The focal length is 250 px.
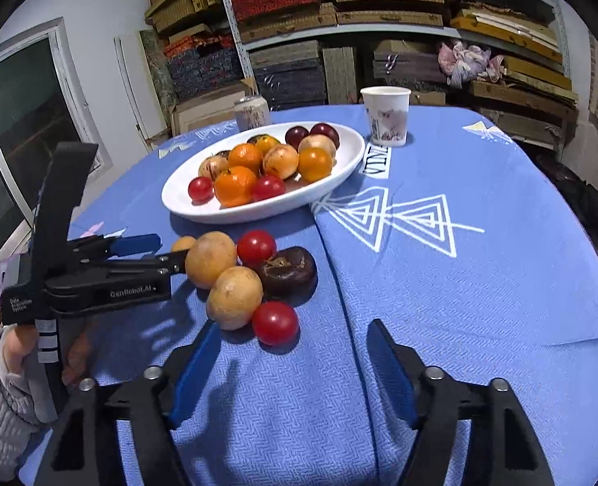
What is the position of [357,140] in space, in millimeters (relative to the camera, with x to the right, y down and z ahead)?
(71, -125, 279)

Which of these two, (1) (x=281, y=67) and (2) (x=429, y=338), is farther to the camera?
(1) (x=281, y=67)

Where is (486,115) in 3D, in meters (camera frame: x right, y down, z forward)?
(0.941, -0.661, 0.863)

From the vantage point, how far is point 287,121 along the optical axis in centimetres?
49.2

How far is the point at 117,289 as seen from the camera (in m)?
0.109

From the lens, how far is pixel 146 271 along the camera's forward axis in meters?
0.128

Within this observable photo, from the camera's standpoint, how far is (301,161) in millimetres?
244

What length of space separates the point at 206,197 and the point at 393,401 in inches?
10.67

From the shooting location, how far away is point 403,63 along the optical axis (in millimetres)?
934

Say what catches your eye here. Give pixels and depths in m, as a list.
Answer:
- red tomato [275,322]: 0.132 m

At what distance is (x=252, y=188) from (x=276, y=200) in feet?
0.156

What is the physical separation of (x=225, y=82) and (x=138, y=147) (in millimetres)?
686

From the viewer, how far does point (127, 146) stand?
1188 millimetres

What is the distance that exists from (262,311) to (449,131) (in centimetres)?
42.9

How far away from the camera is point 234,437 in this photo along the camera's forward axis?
0.101m

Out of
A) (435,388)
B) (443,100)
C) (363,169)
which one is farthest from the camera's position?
(443,100)

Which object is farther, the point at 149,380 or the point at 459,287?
the point at 459,287

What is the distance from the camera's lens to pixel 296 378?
4.94 inches
